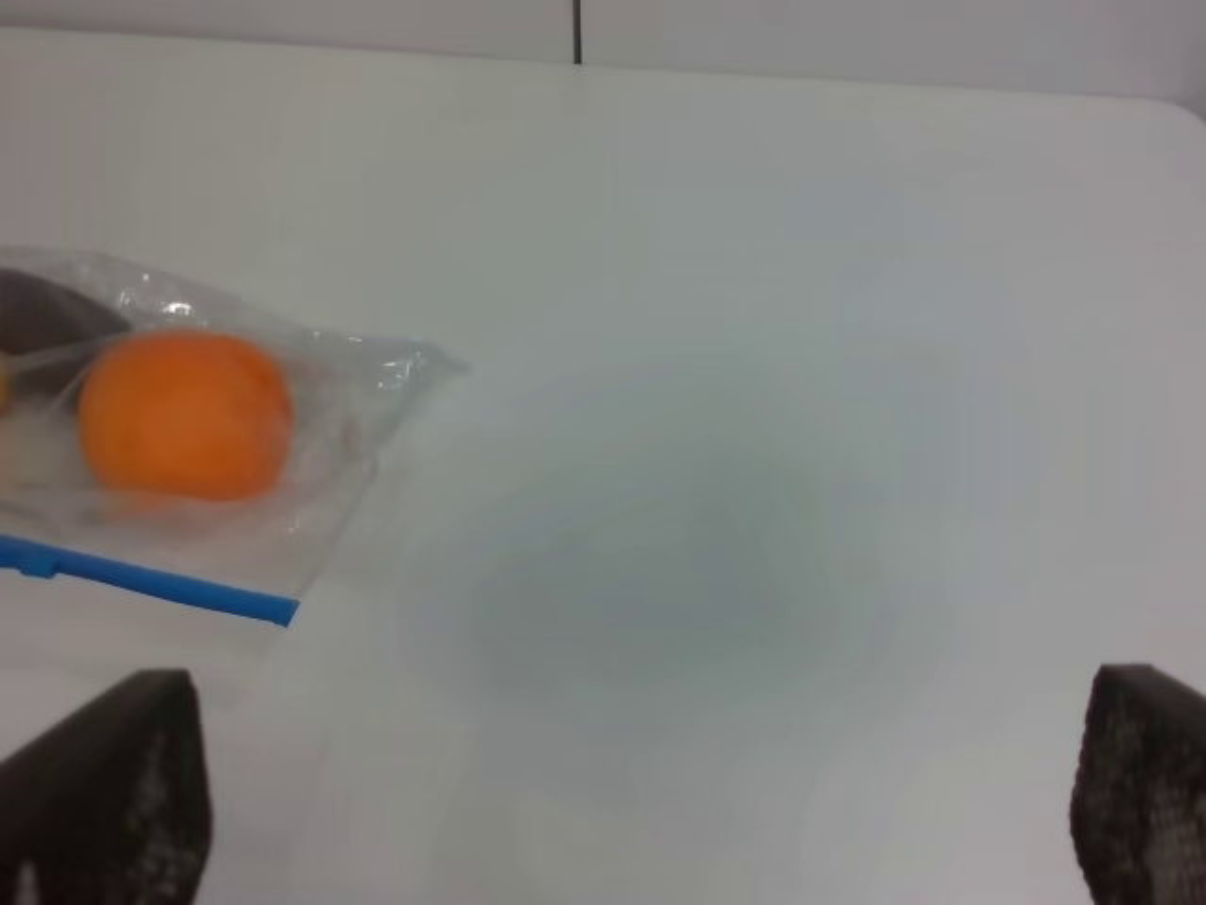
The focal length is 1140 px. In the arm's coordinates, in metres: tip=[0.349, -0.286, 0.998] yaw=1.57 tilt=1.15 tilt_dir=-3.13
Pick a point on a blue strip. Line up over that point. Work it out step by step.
Blue strip: at (40, 560)
Where the gripper would land: below the image
Offset right in the image: about -0.167 m
Offset up in the image: about 0.155 m
Image right, in the arm's axes = (cos(yaw), sin(yaw)) = (cos(1.57), sin(1.57)) = (0.001, 1.000)
Image up, in the arm's axes = (-sin(yaw), cos(yaw)) = (-1.000, 0.001)
Move = offset right * image right + offset up * image up = -0.167 * (0.001, 1.000) + 0.155 * (-1.000, 0.001) = (-0.155, -0.167) m
Target = tip + move = (0.349, -0.286) + (-0.155, -0.167) = (0.194, -0.453) m
Length of the move = sqrt((-0.155)^2 + (-0.167)^2) = 0.228 m
Lined up before moving (within 0.02 m)? 0.228 >= 0.02, so no
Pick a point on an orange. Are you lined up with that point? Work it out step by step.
Orange: at (185, 410)
Where the gripper would land: below the image
Offset right in the image: about -0.156 m
Offset up in the image: about 0.253 m
Image right, in the arm's axes = (cos(yaw), sin(yaw)) = (cos(1.57), sin(1.57)) = (0.001, 1.000)
Image up, in the arm's axes = (-sin(yaw), cos(yaw)) = (-1.000, 0.001)
Move = offset right * image right + offset up * image up = -0.156 * (0.001, 1.000) + 0.253 * (-1.000, 0.001) = (-0.253, -0.156) m
Target = tip + move = (0.349, -0.286) + (-0.253, -0.156) = (0.096, -0.442) m
Length of the move = sqrt((-0.253)^2 + (-0.156)^2) = 0.297 m
Lined up (within 0.02 m)? 0.297 >= 0.02, so no
